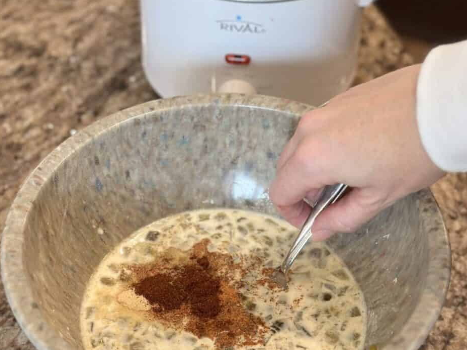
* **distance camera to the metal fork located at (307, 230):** 704 millimeters
